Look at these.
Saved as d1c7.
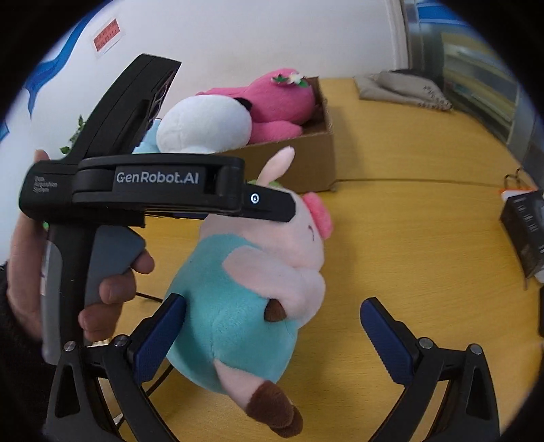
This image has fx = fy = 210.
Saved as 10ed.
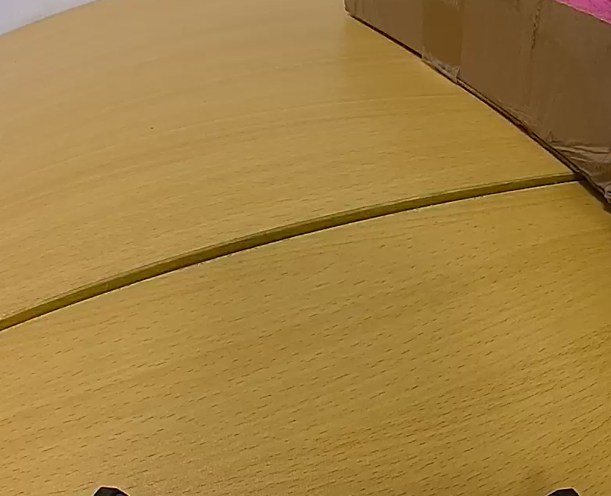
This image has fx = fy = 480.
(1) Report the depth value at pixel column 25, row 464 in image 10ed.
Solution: It's about 5in away.
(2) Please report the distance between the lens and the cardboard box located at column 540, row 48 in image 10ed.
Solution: Depth: 8in.
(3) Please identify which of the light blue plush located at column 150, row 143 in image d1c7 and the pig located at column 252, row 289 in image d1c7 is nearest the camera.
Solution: The pig is the nearer one.
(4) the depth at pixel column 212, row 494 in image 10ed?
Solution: Looks like 4in.
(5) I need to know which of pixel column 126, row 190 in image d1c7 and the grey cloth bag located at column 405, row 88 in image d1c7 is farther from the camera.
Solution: That's the grey cloth bag located at column 405, row 88 in image d1c7.
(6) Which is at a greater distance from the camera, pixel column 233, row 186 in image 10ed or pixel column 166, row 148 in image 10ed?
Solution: Pixel column 166, row 148 in image 10ed lies farther out.
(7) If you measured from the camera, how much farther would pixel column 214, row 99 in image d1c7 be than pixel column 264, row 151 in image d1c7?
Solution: That's about 2in.
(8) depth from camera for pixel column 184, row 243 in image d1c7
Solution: Close to 10in.
